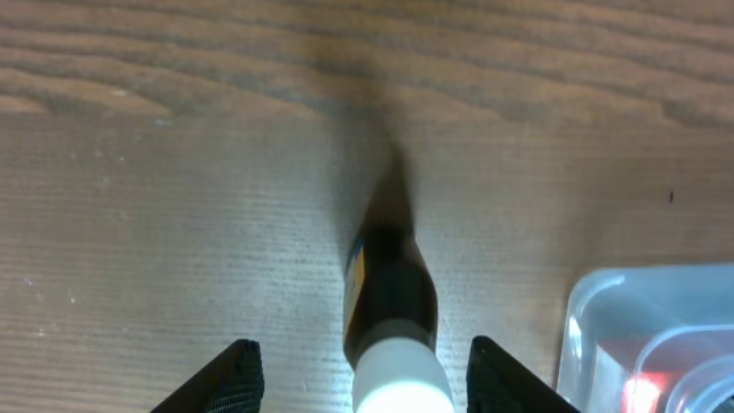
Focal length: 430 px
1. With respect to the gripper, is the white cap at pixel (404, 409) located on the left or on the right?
right
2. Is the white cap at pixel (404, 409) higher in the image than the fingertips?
no
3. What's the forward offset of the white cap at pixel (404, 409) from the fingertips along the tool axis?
12 millimeters
